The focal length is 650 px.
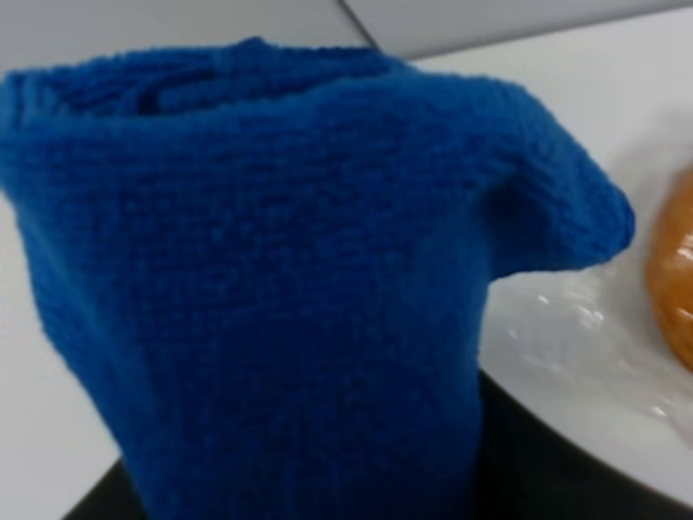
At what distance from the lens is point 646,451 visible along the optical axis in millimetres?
198

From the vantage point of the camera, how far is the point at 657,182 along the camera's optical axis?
0.756 feet

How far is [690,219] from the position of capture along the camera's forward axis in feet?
0.689

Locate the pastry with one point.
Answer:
(674, 271)

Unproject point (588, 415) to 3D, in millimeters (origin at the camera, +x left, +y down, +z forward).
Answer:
(-78, 49, 211)

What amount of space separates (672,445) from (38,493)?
0.856 ft

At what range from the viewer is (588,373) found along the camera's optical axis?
216 millimetres

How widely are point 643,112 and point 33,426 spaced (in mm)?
296

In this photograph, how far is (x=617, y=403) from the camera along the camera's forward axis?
0.208 metres

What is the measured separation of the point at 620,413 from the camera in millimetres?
207

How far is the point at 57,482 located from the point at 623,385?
239mm

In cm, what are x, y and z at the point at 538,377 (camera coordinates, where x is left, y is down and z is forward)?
(-6.6, 3.9, 22.3)

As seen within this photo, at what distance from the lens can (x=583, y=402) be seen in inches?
8.40

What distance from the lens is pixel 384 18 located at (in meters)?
0.332
